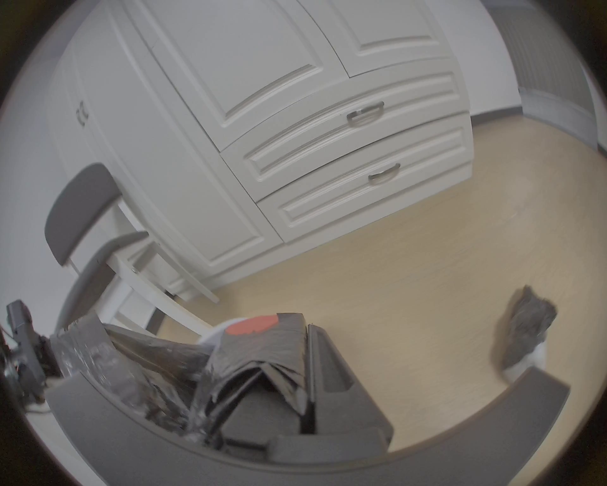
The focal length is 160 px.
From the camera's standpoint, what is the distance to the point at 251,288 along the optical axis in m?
0.635

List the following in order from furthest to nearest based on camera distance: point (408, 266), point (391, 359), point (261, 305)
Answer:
point (261, 305)
point (408, 266)
point (391, 359)

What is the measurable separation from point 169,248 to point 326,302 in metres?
0.670

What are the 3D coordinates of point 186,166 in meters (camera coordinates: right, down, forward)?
(-0.355, -0.231, 0.404)

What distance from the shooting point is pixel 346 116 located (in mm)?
350

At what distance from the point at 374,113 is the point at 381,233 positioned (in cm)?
35.7

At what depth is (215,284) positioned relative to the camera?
742mm

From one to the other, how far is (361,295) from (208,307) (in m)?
0.680

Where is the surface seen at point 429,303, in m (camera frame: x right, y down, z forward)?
(0.271, 0.129, 0.286)

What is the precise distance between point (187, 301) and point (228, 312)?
0.485 meters

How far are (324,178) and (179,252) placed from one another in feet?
2.135

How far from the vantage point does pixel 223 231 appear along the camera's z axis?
552 millimetres

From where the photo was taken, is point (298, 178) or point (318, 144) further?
point (298, 178)

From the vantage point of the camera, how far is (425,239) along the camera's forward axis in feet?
1.320

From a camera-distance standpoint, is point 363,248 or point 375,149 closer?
point 375,149

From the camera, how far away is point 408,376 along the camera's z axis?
21.2 centimetres

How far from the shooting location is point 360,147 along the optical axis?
0.402m

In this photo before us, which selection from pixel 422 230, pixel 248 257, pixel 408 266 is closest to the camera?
pixel 408 266

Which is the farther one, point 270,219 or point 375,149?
point 270,219

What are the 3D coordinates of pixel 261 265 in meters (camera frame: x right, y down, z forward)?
(-0.174, 0.091, 0.670)

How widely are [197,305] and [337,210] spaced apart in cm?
82.2

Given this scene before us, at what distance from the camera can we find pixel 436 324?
25.0 centimetres

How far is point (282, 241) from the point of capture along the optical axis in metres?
0.592
